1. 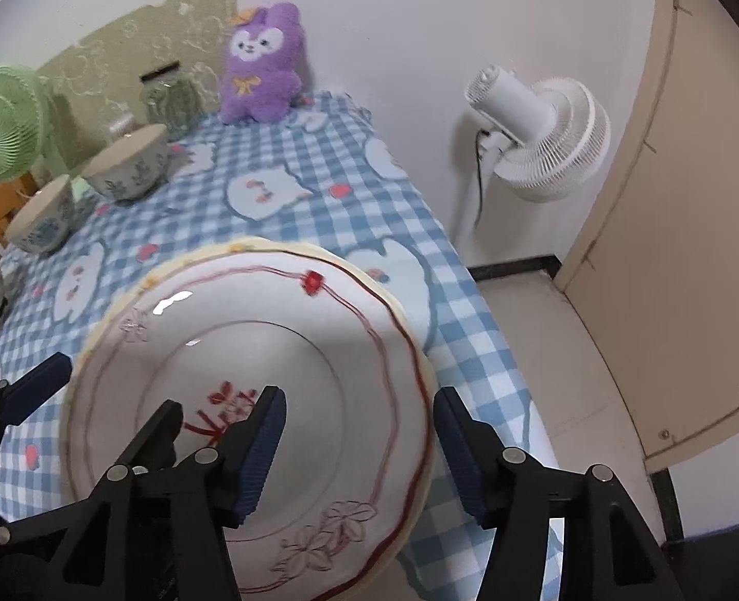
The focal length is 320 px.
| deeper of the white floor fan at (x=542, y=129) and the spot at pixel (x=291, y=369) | the white floor fan at (x=542, y=129) |
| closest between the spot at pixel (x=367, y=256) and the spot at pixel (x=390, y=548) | the spot at pixel (x=390, y=548) |
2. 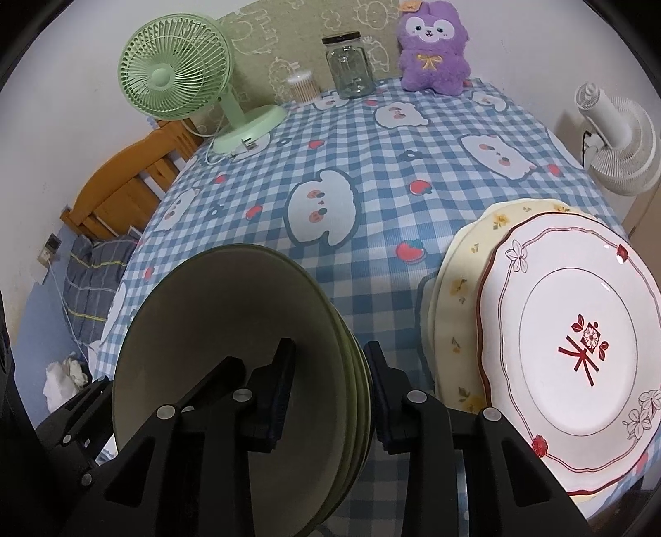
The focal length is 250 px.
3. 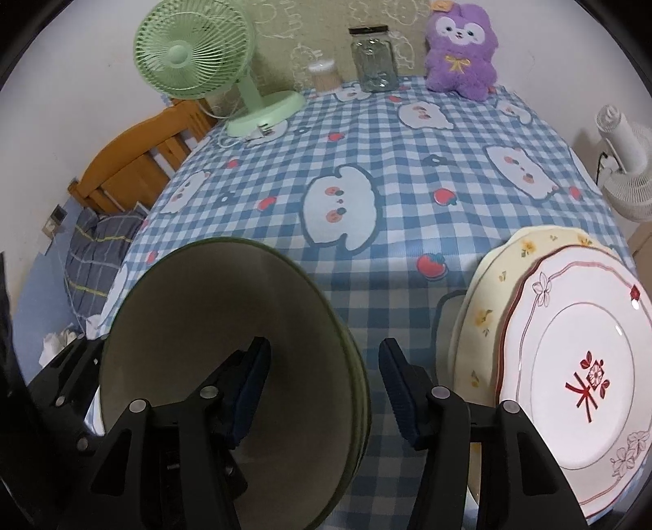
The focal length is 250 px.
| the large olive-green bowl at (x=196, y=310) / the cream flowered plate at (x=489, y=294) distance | 16 cm |
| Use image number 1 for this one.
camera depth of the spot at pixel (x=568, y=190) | 46 cm |
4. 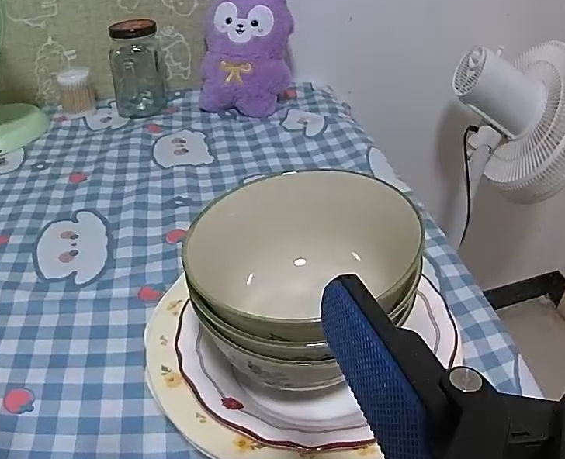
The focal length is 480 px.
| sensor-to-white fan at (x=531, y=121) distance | 72 cm |
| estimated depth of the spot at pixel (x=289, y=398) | 28 cm |
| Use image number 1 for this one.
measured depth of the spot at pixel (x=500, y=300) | 114 cm |
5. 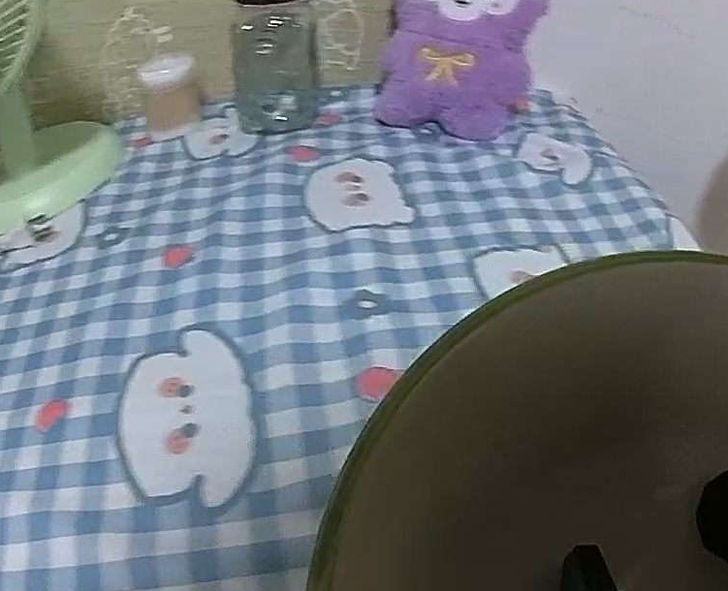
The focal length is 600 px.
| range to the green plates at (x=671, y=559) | 11 cm |
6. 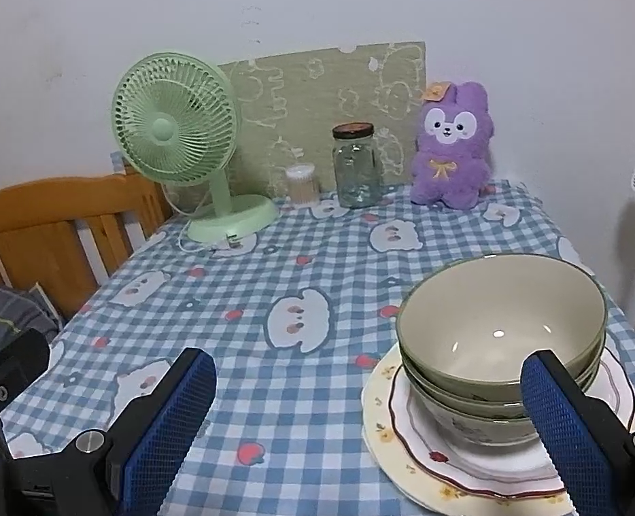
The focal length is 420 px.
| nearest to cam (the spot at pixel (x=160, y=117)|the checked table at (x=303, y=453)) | the checked table at (x=303, y=453) |
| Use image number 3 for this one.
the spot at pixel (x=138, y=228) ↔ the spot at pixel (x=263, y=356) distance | 95 cm |
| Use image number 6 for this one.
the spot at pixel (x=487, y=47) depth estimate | 64 cm |
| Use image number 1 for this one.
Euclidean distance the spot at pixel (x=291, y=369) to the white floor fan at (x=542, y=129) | 58 cm |
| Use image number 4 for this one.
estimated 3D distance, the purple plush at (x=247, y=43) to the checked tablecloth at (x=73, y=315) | 46 cm |
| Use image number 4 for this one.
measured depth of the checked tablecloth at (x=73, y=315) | 36 cm |
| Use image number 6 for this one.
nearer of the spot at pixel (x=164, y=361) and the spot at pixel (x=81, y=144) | the spot at pixel (x=164, y=361) |
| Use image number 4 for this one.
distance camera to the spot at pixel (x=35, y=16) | 64 cm |
